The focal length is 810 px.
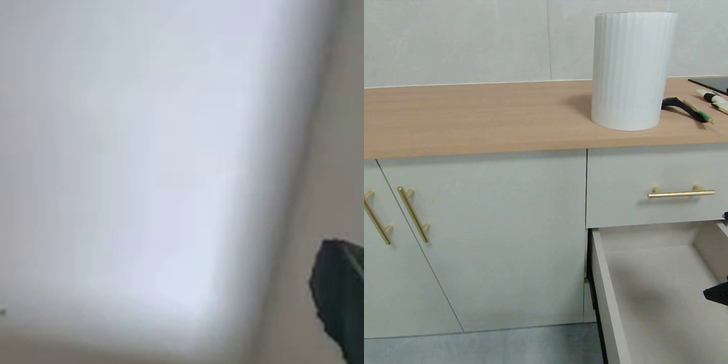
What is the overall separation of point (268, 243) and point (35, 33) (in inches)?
5.49

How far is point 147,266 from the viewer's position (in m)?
0.381

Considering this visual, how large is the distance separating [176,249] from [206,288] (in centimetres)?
2.3

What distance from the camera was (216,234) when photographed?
0.388 metres

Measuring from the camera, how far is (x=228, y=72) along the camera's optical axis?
37.8 centimetres

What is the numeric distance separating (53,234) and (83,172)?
0.031 m

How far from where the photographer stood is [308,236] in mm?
363

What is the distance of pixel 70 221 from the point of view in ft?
1.214

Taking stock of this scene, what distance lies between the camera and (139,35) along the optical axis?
364mm

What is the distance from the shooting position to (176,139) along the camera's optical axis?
14.88 inches

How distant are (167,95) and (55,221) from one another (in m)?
0.073

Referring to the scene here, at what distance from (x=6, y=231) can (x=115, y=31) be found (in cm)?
9.8

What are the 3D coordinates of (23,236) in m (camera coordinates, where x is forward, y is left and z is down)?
(0.365, 0.070, 0.024)

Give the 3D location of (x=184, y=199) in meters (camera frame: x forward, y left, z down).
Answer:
(0.383, 0.000, 0.008)

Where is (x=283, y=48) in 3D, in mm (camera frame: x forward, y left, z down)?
(385, -41, -56)

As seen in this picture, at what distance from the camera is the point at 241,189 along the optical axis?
0.389 m

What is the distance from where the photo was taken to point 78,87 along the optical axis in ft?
1.187
